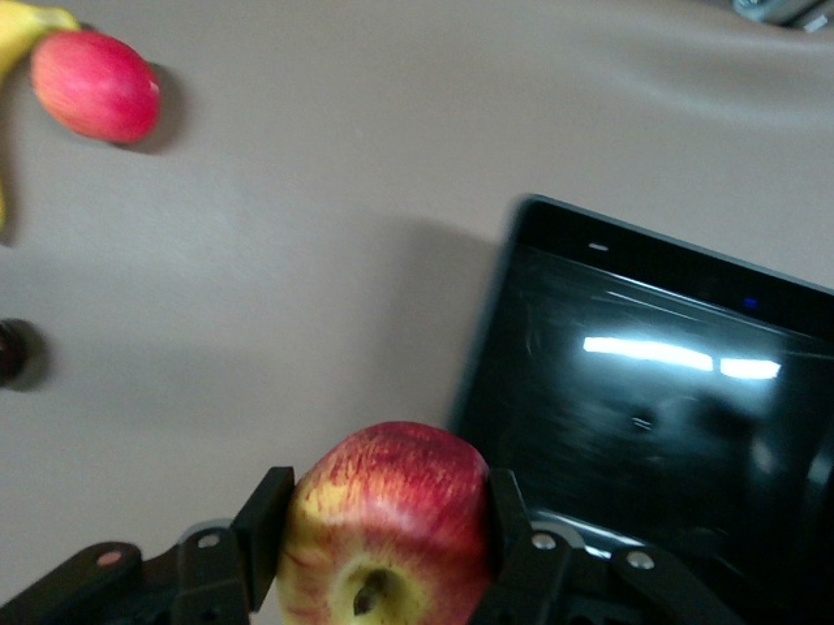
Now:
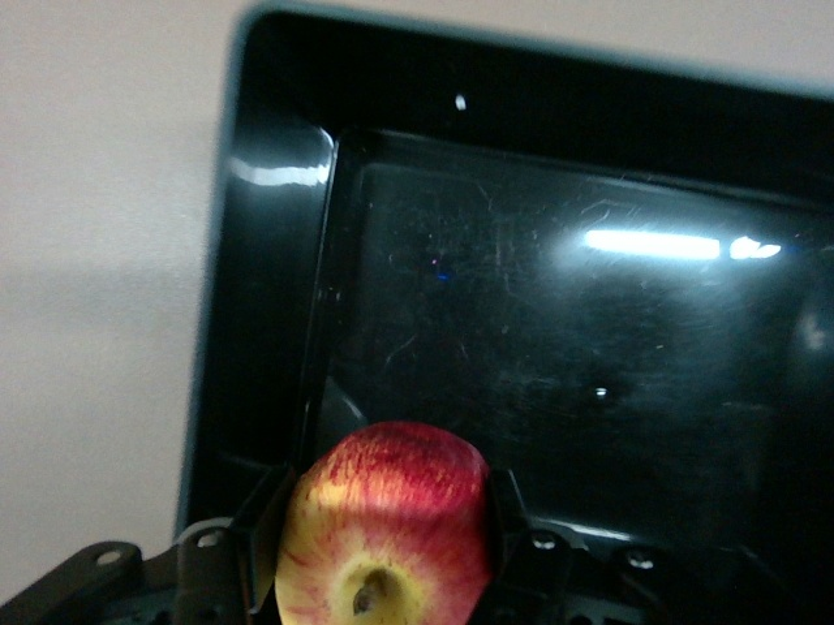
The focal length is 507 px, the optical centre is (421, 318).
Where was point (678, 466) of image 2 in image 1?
[622, 462]
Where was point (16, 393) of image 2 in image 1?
[225, 377]
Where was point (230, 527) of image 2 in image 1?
on the gripper
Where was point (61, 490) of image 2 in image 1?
[243, 442]
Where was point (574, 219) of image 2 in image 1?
[581, 316]
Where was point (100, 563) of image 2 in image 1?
on the gripper
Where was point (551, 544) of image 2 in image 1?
on the gripper
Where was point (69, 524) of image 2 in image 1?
[244, 465]
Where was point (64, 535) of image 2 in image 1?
[239, 472]
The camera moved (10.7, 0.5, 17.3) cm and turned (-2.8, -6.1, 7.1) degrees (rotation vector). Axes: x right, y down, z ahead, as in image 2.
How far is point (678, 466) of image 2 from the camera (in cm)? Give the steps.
Same point in image 1: (622, 462)
Lens distortion: small
With the camera's turn undone = (622, 462) rotated by (2.8, 6.1, -7.1) degrees = (700, 412)
Parallax in y = 412 - 466 = -54 px
Pixels from centre = 412 - 318 = 94 px
Depth = (focal length · move down - pixels from centre · move ahead) / parallax = (507 · 0.5 - 94 · 17.3) / (-54) = (253.5 - 1626.2) / (-54) = -1372.7 / (-54) = 25.4 cm
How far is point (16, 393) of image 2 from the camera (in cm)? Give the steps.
Same point in image 1: (225, 377)
Lens distortion: small
With the camera's turn undone = (225, 377) rotated by (2.8, 6.1, -7.1) degrees = (292, 370)
Parallax in x = 292 - 16 = 276 px
Pixels from centre = 292 - 421 = -129 px
Depth = (focal length · move right - pixels from centre · move ahead) / parallax = (507 · 10.7 - (-129) · 17.3) / 276 = (5424.9 - (-2231.7)) / 276 = 7656.6 / 276 = 27.7 cm
